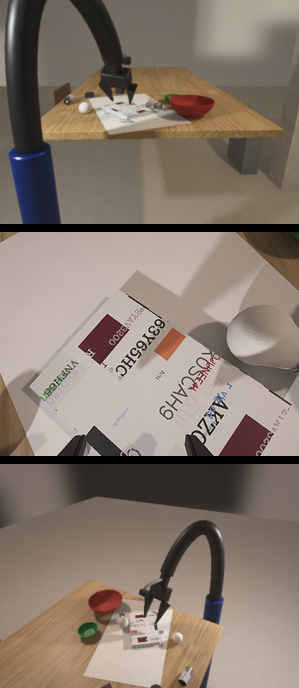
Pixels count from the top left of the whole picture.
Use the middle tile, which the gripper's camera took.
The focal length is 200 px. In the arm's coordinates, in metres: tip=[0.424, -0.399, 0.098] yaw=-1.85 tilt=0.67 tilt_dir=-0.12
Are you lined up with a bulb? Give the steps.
Bulb: pixel (267, 339)
Where the gripper would land, going straight down: (140, 435)
Gap right in the image ≈ 0.091 m
Gap up in the image ≈ 0.065 m
Image right, in the arm's axes = (cos(yaw), sin(yaw)) = (cos(-1.85), sin(-1.85)) = (-0.276, -0.961)
Image up, in the arm's axes = (-sin(yaw), cos(yaw)) = (0.961, -0.276)
Move = gap right × image right + gap up × image up = 0.091 × (-0.276, -0.961) + 0.065 × (0.961, -0.276) = (0.037, -0.105) m
Target = tip + move = (0.424, -0.399) + (0.037, -0.105) = (0.461, -0.504) m
Length of the move = √(0.037² + (-0.105)²) = 0.111 m
Lined up (within 0.02 m)? 0.111 ≥ 0.02, so no
